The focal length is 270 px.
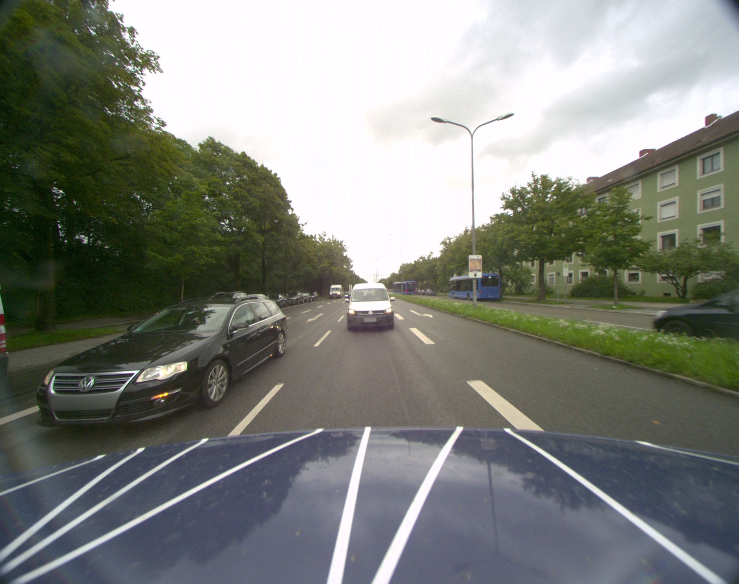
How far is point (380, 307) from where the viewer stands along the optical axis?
10477 millimetres

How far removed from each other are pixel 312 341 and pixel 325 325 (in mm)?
4013

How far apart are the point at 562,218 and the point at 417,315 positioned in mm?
16803

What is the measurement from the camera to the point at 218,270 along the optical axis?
3683 centimetres

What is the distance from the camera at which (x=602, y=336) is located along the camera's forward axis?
20.2 ft

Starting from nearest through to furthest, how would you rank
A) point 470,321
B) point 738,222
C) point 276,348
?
point 276,348 < point 470,321 < point 738,222

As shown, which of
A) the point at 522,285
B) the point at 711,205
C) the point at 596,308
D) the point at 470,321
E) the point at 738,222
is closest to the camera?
the point at 470,321

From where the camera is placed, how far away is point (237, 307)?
5287 millimetres

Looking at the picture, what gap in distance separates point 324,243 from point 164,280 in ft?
108

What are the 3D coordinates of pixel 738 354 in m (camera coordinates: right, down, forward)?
(5.92, 1.00, 4.35)

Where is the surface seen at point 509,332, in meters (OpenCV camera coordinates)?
(4.61, 1.31, 8.89)

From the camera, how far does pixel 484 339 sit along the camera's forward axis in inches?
328

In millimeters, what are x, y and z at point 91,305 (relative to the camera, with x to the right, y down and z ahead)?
(-17378, 836, 16975)

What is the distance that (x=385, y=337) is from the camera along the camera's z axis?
9239mm

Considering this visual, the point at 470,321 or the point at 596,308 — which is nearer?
the point at 470,321

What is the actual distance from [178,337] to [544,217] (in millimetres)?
28491

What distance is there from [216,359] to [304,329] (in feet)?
26.5

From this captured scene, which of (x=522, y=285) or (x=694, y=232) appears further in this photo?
(x=522, y=285)

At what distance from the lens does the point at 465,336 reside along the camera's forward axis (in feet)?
28.9

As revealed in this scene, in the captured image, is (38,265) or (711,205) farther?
(711,205)

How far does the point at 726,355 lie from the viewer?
14.4 feet

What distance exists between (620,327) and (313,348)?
39.4 ft

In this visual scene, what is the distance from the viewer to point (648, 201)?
26999mm
